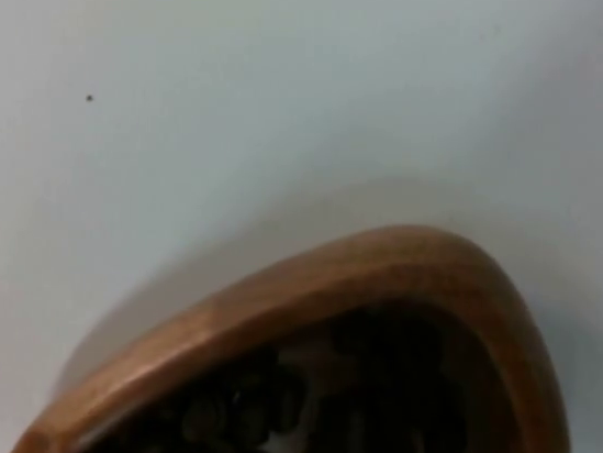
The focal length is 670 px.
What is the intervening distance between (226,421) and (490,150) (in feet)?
0.227

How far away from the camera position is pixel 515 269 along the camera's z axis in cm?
12.7

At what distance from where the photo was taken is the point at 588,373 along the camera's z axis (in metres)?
0.129

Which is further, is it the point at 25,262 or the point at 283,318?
the point at 25,262

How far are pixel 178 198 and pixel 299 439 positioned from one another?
5.1cm

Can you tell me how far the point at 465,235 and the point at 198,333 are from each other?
0.054 m

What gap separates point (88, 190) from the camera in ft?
0.416

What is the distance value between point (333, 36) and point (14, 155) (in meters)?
0.062

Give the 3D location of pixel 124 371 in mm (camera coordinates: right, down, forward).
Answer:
(-29, 23, 108)

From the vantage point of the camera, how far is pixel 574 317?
12.8cm

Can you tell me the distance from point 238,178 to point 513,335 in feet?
0.185

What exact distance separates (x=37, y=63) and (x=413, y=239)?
7.5 cm

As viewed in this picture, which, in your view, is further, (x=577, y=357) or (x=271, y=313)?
(x=577, y=357)

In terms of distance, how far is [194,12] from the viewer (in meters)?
0.123

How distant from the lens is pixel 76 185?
12.7cm

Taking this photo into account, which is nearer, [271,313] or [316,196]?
[271,313]

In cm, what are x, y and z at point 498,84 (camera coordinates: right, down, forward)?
(3.6, -2.6, 12.4)

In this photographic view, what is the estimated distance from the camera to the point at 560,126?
0.124 metres

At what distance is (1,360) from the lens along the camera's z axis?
0.130 meters

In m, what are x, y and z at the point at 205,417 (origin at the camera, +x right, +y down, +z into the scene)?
(-0.017, 0.033, 0.117)

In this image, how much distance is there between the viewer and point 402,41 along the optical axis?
0.123 m
